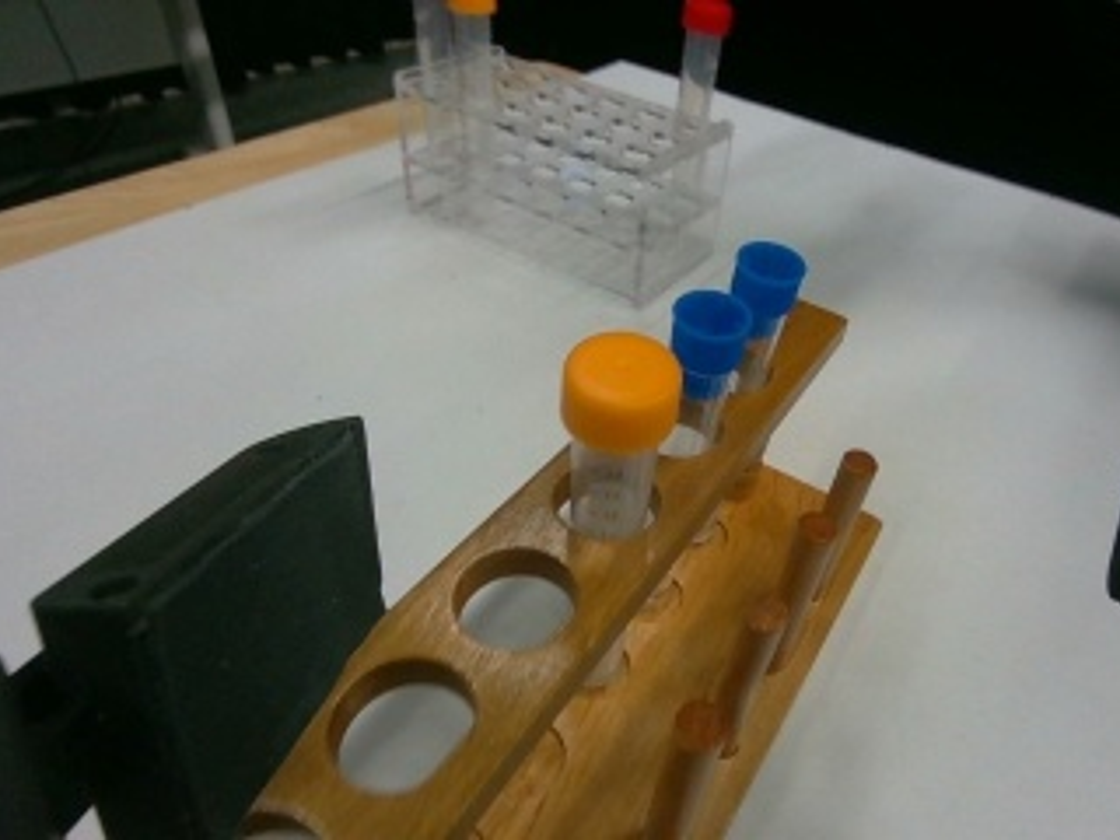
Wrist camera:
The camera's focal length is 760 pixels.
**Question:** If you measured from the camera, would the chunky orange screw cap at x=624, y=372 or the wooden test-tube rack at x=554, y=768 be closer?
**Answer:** the chunky orange screw cap

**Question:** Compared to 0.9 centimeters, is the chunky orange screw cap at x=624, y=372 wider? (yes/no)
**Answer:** yes

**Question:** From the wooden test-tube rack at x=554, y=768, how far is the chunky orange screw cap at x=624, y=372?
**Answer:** roughly 11 centimeters

